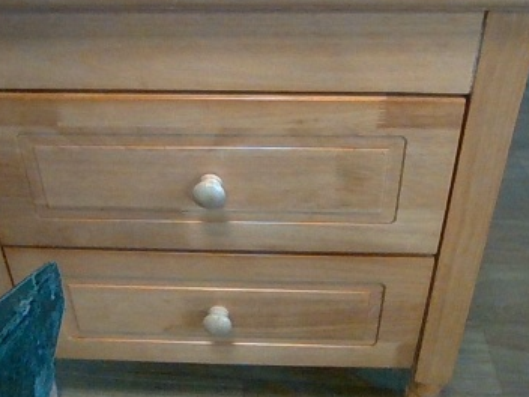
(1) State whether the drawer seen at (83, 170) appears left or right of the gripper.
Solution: left
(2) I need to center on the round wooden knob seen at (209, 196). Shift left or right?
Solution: left
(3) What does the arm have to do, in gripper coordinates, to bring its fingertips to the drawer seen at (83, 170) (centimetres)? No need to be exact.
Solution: 14 left, then 18 down, then 32 forward
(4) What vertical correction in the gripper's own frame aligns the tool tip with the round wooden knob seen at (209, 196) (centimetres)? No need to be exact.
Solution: 19 down
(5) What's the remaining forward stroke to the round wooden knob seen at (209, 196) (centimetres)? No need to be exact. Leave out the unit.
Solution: 30
